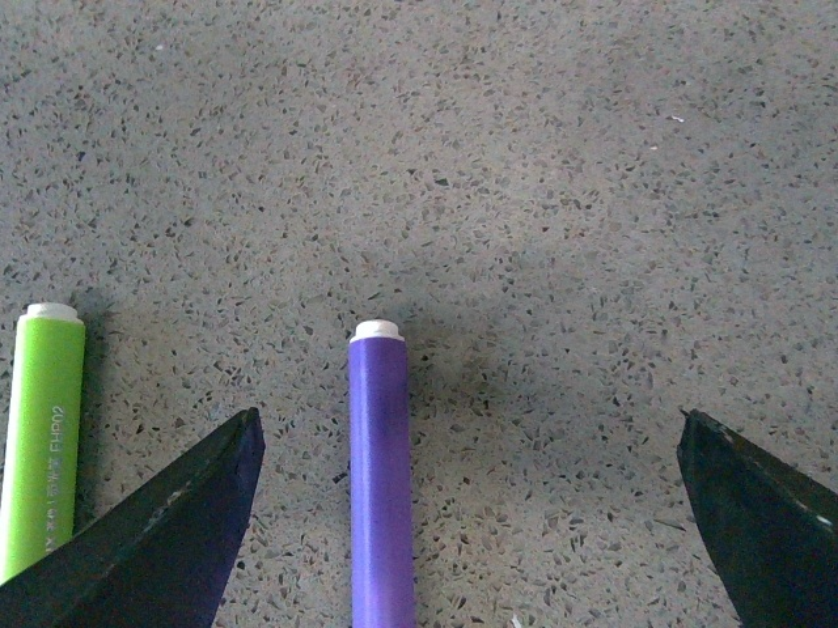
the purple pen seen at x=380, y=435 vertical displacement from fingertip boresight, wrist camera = down 2.3 cm
